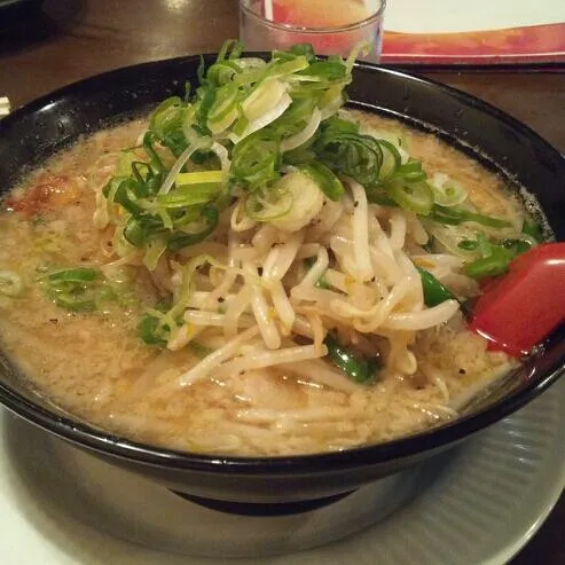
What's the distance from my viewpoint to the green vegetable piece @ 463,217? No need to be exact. 17 inches.
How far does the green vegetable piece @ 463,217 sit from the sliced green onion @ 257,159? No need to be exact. 3 inches.
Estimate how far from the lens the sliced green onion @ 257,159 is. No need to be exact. 16 inches.
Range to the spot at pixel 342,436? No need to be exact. 15 inches.
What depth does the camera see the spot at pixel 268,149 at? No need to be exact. 16 inches.
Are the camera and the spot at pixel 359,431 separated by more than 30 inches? Nope.
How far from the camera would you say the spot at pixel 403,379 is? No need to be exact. 16 inches.
